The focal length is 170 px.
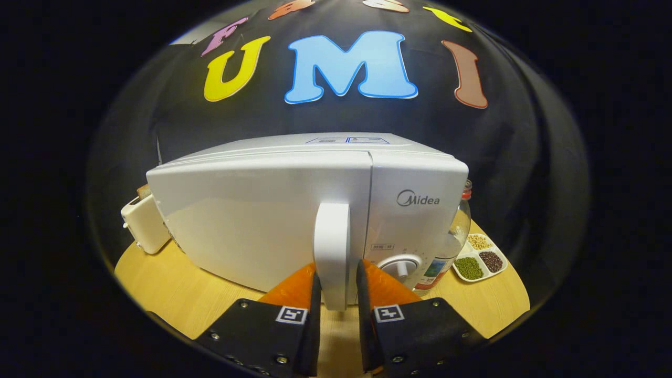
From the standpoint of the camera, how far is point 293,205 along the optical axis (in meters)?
0.110

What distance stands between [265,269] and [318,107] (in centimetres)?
42.8

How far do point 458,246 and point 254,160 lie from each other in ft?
0.697

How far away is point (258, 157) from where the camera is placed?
106 mm

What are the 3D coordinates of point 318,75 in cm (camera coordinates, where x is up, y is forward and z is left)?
(36.5, 34.7, 5.8)

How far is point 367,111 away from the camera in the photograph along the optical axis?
381mm

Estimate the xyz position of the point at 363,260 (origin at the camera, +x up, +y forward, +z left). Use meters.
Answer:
(-0.060, 0.129, -0.018)

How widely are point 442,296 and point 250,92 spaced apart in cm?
73.6

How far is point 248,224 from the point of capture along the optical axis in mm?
124

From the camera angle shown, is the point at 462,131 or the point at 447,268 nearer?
the point at 447,268

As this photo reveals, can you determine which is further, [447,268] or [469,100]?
[469,100]

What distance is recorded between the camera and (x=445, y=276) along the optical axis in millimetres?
231

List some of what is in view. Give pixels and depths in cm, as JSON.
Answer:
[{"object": "shut microwave", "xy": [252, 220], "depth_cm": 12.1}]

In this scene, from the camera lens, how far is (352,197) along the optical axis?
0.104m

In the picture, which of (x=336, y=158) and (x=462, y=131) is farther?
(x=462, y=131)

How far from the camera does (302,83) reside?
0.362m

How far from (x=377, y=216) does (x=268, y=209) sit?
2.99 inches

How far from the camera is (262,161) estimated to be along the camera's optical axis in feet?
0.327
